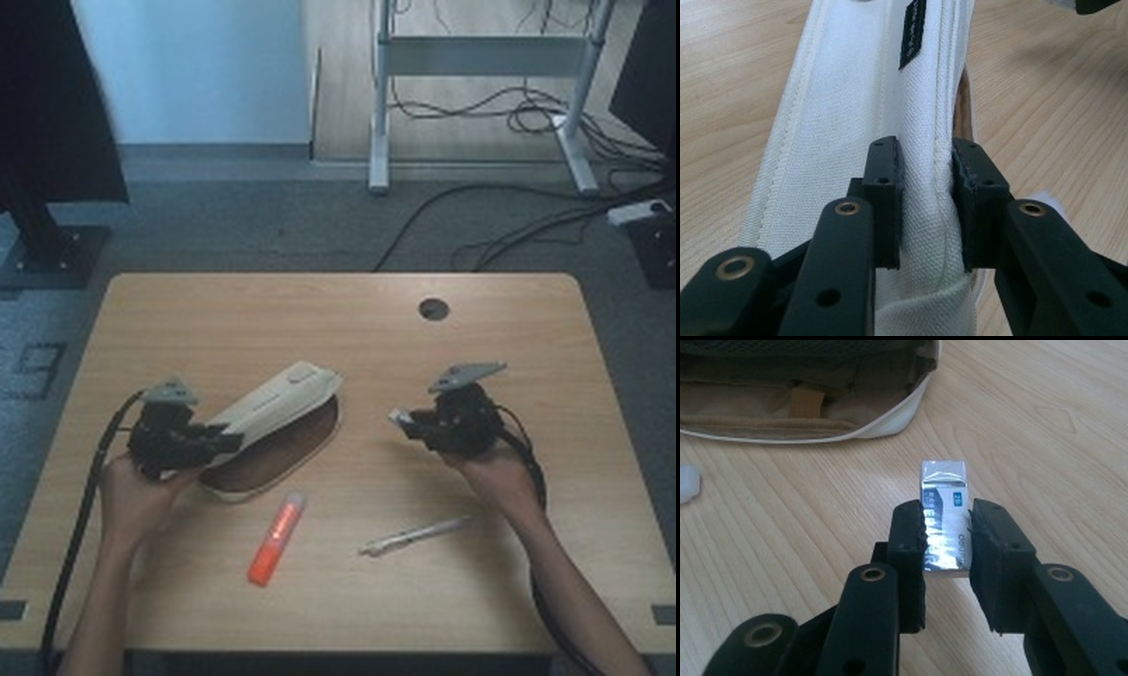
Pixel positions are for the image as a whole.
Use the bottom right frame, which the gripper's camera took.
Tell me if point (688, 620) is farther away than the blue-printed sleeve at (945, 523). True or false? true
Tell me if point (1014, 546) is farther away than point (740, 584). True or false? false
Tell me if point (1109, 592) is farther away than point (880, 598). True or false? true
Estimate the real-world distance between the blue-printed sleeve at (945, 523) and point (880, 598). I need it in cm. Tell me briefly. roughly 3.5cm
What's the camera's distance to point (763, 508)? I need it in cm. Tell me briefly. I'd estimate 18.3cm.
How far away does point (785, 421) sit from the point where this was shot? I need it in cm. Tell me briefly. About 20.0cm.
